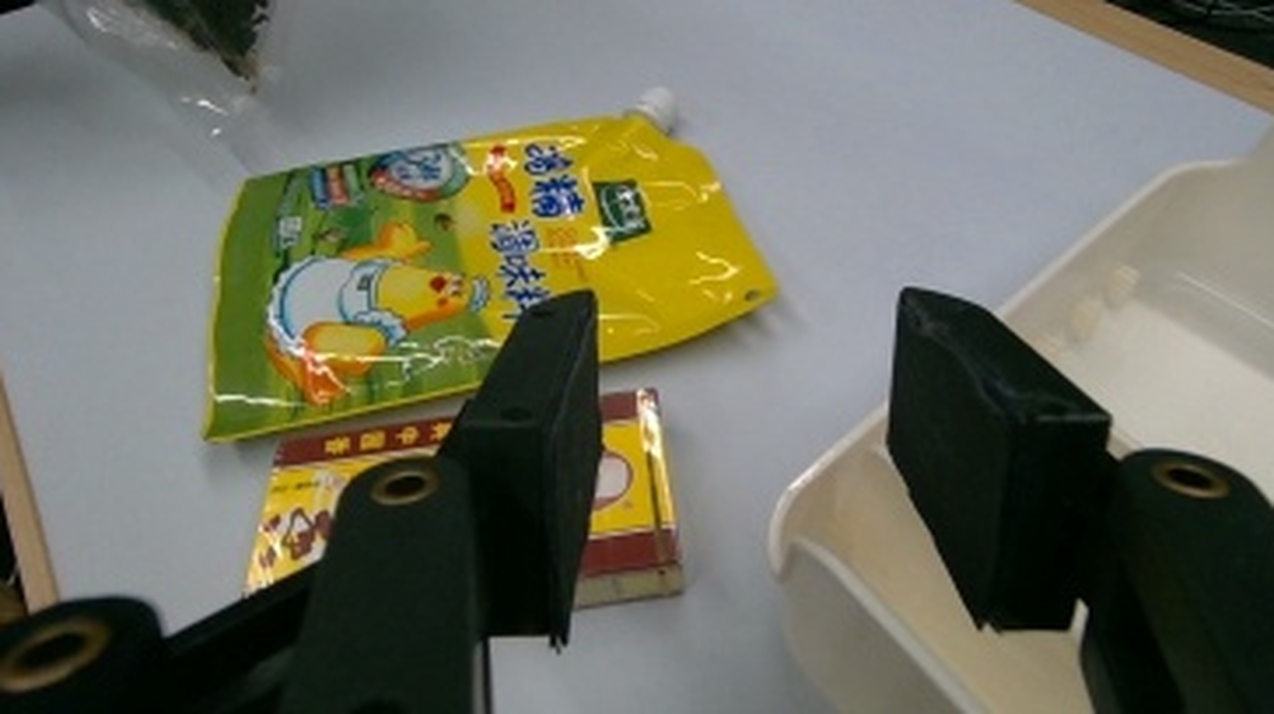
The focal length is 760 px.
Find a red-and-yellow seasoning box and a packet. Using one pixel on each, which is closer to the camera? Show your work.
Red-and-yellow seasoning box: at (635, 547), depth: about 21.0 cm
Packet: at (397, 250), depth: about 29.2 cm
Compare the depths: 21.0 < 29.2
Closer: red-and-yellow seasoning box
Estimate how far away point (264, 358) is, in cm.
26.4
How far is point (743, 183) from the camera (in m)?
0.34
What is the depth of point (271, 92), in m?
0.40
